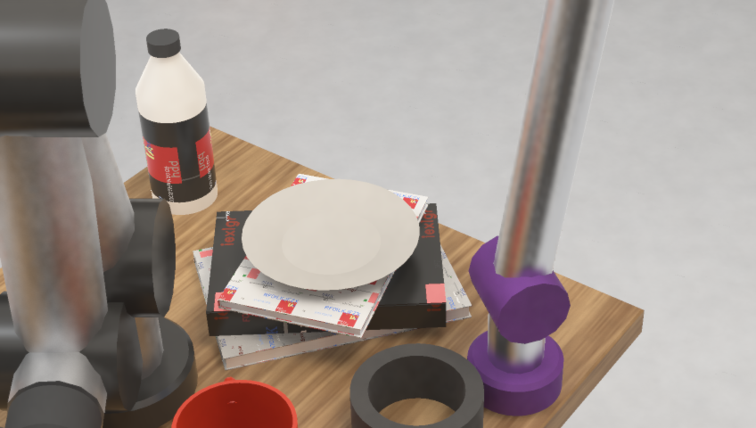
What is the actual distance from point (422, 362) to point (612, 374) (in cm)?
102.2

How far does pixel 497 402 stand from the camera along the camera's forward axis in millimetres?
1096

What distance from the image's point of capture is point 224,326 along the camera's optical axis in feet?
3.816

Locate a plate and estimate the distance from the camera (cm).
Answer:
(330, 234), 120.8 cm

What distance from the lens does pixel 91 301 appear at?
0.982 m

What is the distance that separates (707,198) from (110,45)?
5.545 ft

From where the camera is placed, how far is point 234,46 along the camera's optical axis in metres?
2.850

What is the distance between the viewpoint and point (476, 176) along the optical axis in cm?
246.9

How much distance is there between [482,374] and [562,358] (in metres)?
0.069

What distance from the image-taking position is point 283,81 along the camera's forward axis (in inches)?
107.80

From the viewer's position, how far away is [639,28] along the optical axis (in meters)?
2.864

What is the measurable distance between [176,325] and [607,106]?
1.632 meters

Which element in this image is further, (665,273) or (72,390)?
(665,273)

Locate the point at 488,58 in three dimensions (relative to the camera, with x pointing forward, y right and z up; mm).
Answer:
(2786, 223, 316)

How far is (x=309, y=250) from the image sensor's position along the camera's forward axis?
3.910ft

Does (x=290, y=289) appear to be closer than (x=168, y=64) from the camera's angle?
Yes

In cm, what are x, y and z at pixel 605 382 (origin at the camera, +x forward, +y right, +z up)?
(205.0, 34.0, -25.2)

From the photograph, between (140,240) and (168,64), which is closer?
(140,240)
